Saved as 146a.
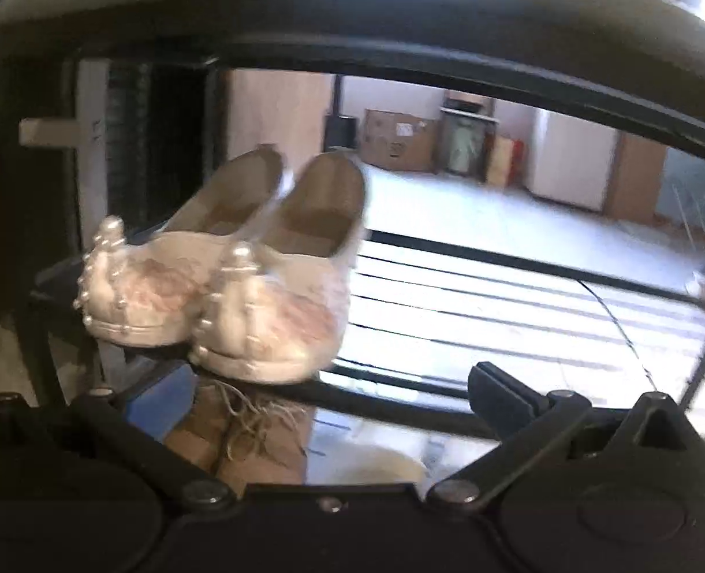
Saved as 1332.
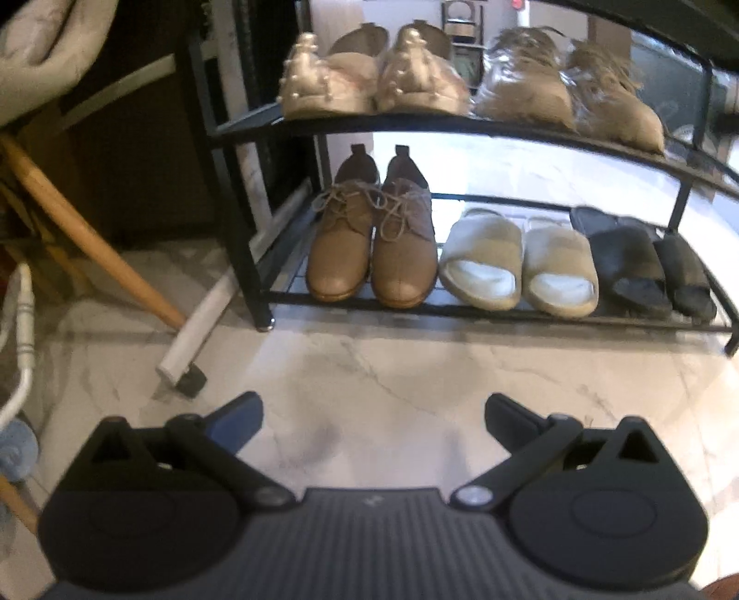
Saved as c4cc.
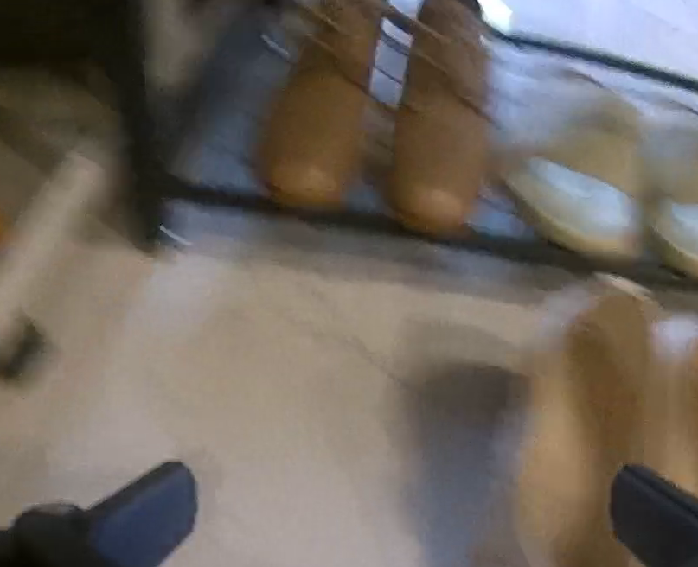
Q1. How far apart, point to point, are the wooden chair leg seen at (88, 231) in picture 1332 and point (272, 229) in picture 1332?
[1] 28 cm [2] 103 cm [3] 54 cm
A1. 1

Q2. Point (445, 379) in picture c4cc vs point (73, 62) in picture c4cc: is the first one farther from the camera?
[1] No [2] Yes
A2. 1

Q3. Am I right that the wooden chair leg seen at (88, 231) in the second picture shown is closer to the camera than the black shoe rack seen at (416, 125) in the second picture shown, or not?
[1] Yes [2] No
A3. 2

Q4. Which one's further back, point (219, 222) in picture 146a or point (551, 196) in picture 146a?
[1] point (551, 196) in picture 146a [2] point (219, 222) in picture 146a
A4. 1

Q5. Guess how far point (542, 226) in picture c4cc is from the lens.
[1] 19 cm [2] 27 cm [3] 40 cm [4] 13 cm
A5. 3

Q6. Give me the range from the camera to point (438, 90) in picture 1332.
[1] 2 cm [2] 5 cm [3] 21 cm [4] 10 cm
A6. 3

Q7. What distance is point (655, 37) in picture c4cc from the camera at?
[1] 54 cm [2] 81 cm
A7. 2

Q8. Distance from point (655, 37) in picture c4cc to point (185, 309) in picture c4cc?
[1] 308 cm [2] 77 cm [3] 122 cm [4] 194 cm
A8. 2

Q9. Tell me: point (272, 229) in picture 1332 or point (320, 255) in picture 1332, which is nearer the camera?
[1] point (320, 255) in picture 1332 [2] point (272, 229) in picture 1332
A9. 1

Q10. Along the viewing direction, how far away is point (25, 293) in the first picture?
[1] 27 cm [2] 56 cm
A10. 1

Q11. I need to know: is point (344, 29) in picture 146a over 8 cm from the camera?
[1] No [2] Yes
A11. 2

